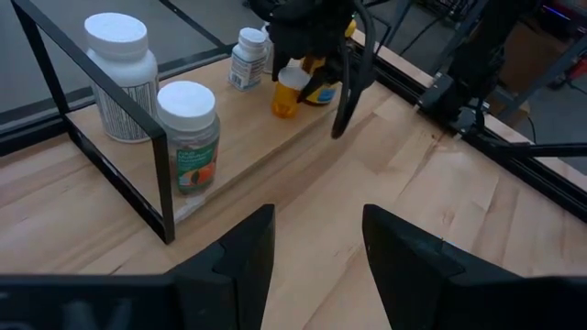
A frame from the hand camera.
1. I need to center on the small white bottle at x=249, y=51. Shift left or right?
left
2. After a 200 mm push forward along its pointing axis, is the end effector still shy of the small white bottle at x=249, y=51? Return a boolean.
true
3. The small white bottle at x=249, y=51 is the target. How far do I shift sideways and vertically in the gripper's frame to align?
left 77 mm and up 67 mm
